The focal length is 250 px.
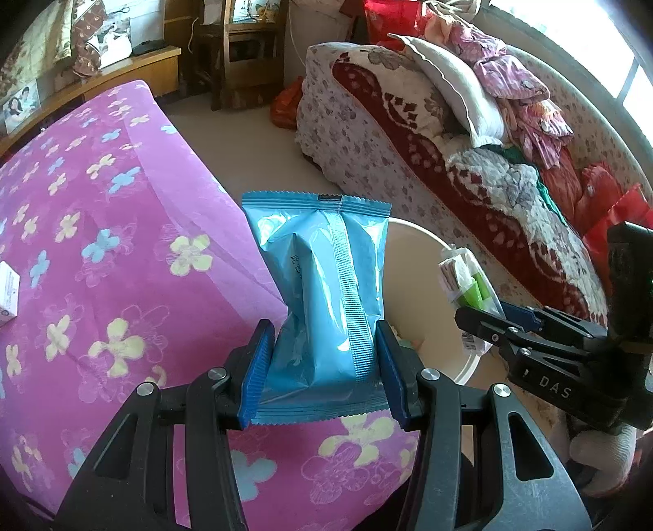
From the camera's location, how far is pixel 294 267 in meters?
0.110

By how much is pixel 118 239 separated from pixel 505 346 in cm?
29.9

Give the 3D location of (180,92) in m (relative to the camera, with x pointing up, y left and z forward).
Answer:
(1.089, 0.892, 1.096)

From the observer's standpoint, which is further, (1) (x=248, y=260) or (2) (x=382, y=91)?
(2) (x=382, y=91)

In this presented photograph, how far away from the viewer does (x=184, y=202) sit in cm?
20.0

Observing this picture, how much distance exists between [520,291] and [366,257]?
56.6 centimetres

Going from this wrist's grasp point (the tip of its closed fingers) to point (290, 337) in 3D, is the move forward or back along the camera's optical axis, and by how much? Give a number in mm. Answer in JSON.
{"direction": "back", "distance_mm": 26}

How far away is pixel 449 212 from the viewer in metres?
0.525

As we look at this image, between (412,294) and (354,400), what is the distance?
37.5cm

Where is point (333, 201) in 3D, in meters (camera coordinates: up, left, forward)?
(0.036, -0.006, 0.132)

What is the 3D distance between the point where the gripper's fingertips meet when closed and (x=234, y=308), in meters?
0.069

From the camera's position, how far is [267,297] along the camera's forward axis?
0.172 metres

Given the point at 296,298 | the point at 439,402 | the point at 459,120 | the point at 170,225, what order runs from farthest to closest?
1. the point at 459,120
2. the point at 170,225
3. the point at 296,298
4. the point at 439,402

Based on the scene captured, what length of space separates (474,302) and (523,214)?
1.476ft

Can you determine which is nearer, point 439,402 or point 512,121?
point 439,402

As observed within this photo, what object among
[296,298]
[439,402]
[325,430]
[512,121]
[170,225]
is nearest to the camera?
[439,402]

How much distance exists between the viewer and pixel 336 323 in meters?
0.101

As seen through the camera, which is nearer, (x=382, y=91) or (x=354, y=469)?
(x=354, y=469)

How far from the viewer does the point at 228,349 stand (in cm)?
14.7

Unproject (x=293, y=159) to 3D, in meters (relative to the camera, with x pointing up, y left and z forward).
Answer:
(0.436, 0.121, 0.951)

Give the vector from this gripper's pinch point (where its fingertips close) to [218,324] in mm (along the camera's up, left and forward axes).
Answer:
(-3, 69, 24)

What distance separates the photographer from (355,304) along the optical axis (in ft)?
0.360

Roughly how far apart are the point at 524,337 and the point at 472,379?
665 millimetres

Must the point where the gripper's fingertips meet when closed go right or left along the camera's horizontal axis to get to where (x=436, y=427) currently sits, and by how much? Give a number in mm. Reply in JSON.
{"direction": "right", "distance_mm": 30}

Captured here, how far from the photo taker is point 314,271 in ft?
0.346

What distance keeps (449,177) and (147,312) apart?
1.910 ft

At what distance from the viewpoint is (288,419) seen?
9.7cm
